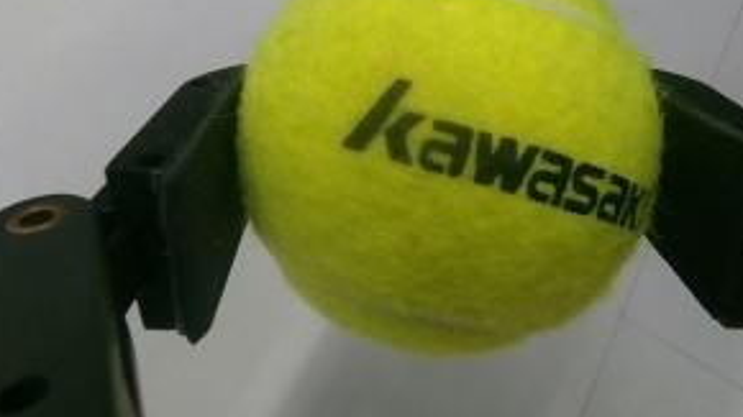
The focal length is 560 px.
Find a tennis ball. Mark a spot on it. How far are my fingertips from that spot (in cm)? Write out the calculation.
Where the fingertips would meet: at (426, 129), depth ≈ 10.8 cm
Tennis ball: at (449, 139), depth ≈ 7.7 cm
Ahead = object depth − fingertip depth = 7.7 − 10.8 = -3.1 cm
Right of the fingertips ≈ 0.2 cm
Down from the fingertips ≈ 0.3 cm
Distance = √(ahead² + right² + down²) = √((-3.1)² + 0.2² + 0.3²) = 3.1 cm
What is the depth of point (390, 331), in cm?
9.1
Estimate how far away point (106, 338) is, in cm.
5.6
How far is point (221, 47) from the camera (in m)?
0.222
